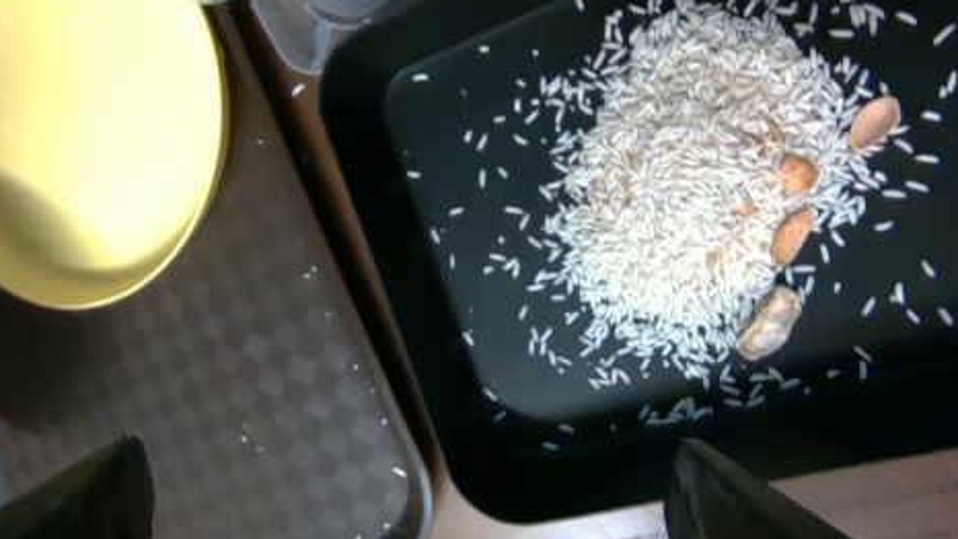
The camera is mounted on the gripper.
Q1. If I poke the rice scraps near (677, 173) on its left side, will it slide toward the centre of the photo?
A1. no

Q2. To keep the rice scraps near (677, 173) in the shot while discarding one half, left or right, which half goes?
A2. left

